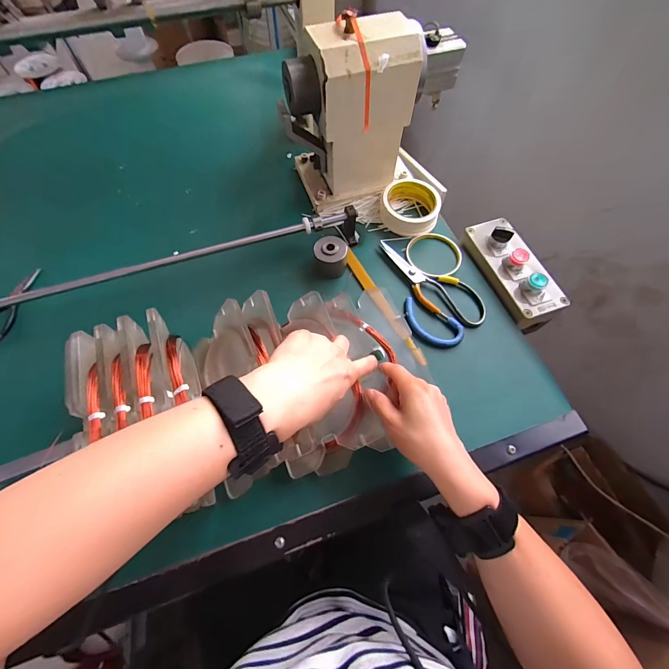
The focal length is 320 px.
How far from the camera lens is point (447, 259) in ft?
1.678

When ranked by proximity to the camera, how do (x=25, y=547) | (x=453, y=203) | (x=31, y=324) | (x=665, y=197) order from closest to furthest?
(x=25, y=547) → (x=31, y=324) → (x=665, y=197) → (x=453, y=203)

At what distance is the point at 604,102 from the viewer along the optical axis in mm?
858

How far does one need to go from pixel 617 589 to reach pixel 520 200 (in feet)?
3.863

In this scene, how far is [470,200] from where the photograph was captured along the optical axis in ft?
4.603

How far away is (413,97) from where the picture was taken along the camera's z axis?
0.444m

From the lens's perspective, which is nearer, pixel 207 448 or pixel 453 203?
pixel 207 448

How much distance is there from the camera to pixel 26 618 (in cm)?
13.7

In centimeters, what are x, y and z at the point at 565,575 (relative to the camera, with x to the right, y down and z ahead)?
(18.5, 19.3, 25.8)

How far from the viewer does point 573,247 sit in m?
1.007

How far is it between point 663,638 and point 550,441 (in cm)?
74.2

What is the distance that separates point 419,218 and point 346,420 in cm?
34.8

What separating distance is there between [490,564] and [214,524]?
27.8cm

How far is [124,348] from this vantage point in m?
0.317

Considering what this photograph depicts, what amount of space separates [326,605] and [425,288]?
432 mm

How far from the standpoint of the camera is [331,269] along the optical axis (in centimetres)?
49.7

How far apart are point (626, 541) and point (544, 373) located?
109.7 cm

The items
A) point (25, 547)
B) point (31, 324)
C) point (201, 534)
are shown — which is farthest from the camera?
point (31, 324)

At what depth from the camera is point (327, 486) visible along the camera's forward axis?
1.222 feet

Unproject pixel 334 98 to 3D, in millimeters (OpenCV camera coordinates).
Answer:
(0, -302, 413)

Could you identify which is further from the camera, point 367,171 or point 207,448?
point 367,171

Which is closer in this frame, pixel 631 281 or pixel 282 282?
pixel 282 282

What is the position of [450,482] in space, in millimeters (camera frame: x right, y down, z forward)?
(99, 127, 276)
